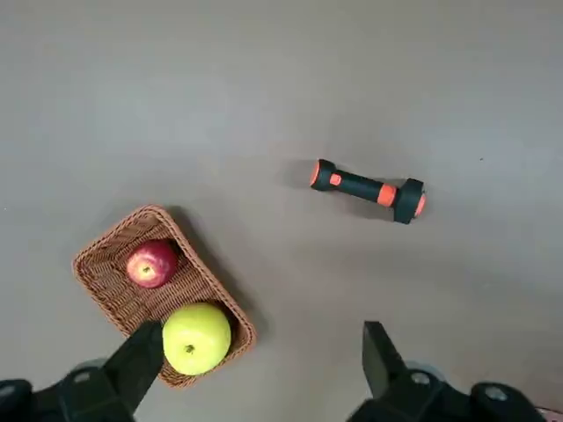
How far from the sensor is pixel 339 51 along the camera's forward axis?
54.1 cm

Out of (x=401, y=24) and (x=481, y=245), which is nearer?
(x=401, y=24)

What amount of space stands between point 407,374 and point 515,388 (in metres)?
0.688

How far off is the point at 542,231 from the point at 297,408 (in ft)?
1.736

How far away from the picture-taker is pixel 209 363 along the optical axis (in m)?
0.511

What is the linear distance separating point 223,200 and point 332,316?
278 millimetres

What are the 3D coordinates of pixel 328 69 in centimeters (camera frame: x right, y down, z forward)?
(7.3, -23.6, 54.6)

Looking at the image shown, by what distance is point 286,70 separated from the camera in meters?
0.548

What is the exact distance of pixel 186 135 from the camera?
0.568 meters

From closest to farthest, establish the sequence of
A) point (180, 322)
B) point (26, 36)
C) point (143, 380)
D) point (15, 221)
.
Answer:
point (143, 380), point (180, 322), point (26, 36), point (15, 221)

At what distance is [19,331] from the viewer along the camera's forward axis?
0.625 m

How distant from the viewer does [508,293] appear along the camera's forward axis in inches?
22.99

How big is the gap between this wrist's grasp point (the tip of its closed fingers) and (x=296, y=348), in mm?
496

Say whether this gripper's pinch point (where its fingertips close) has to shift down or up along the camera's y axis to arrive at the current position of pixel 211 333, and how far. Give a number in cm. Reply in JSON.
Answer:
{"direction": "down", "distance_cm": 12.4}

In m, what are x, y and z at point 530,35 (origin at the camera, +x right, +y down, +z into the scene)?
(0.383, -0.280, 0.526)

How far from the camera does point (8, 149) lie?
583mm

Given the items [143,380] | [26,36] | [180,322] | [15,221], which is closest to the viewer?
[143,380]

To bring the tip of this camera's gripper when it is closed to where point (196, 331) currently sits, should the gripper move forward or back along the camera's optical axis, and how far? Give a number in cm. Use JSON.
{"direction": "forward", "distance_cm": 34.2}

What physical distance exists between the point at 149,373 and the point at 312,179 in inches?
16.49

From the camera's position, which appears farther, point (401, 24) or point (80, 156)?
point (80, 156)

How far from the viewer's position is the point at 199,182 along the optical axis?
0.579 m

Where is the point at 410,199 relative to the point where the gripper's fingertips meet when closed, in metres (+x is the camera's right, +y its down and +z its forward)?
(0.198, -0.076, 0.351)

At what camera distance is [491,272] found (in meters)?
0.581

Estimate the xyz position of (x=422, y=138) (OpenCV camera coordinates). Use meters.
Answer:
(0.229, -0.127, 0.557)

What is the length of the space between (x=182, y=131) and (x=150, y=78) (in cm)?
9.9

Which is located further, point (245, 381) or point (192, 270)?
point (245, 381)

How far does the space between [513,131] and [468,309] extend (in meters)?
0.308
